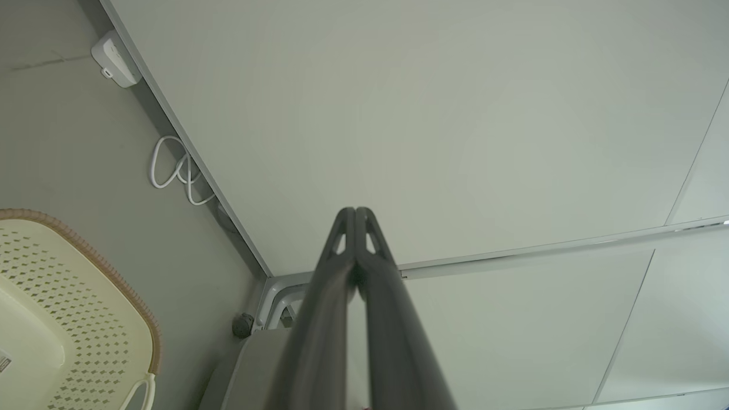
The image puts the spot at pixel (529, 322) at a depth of 1022 mm.
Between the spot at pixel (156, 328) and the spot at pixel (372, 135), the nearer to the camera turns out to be the spot at pixel (156, 328).
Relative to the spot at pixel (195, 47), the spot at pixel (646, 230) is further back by 232 mm.
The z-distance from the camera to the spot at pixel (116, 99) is 576 mm.
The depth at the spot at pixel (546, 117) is 616 mm.
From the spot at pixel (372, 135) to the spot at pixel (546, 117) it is 383 mm.
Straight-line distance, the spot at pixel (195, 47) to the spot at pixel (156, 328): 514 mm.
